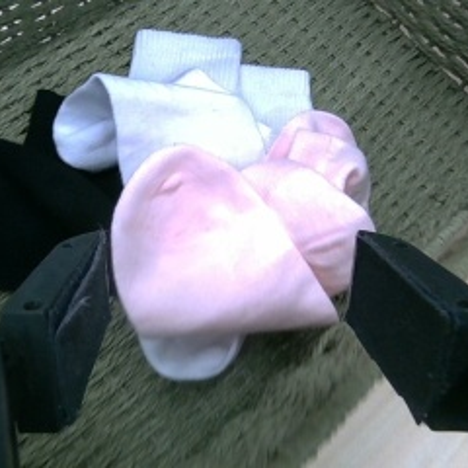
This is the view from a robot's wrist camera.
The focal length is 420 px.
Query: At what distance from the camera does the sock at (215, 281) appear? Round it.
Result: 18 cm
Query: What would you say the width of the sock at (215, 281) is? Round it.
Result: 8 cm
